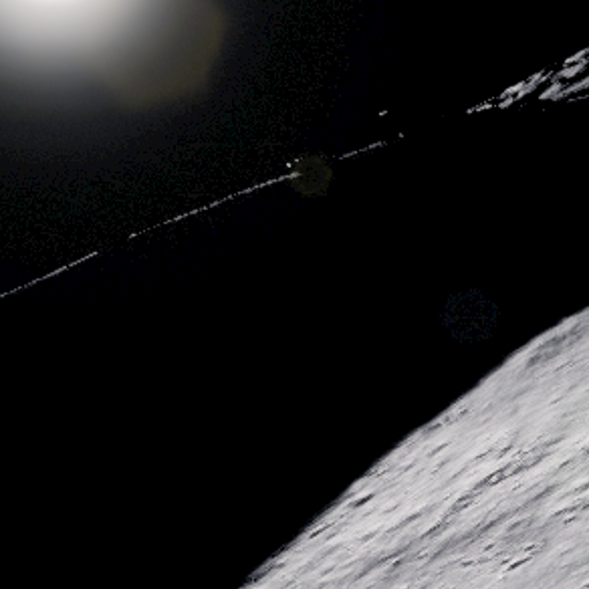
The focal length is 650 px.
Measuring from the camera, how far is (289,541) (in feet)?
94.7

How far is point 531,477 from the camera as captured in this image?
67.5 ft

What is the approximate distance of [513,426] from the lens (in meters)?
25.3

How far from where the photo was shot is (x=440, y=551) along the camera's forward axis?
65.5ft

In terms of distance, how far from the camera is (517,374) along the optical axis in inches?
1189

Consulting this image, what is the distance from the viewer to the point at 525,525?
59.9ft

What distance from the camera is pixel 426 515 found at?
22964 mm

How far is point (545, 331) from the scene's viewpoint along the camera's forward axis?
33.7 meters

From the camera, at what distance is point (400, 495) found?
85.6 feet
